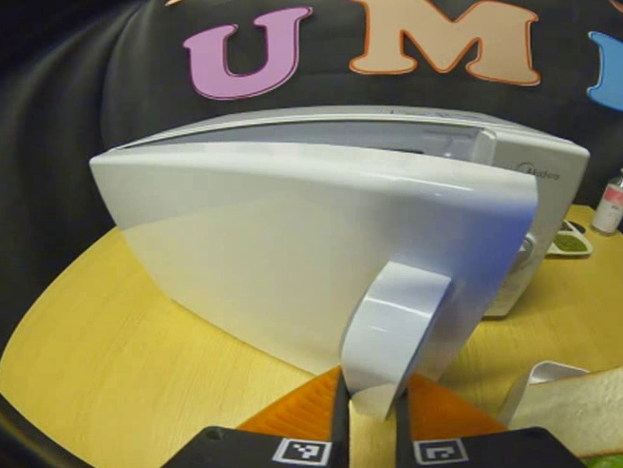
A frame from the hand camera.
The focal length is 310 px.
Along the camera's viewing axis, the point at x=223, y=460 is 5.9 centimetres out.
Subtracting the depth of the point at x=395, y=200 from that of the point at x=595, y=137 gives 30.4 centimetres.
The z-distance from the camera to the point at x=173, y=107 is 64.0 centimetres.
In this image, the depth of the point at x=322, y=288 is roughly 14.1 centimetres.
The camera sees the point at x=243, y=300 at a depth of 20.4 centimetres.
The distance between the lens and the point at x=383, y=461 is 17.4 centimetres.
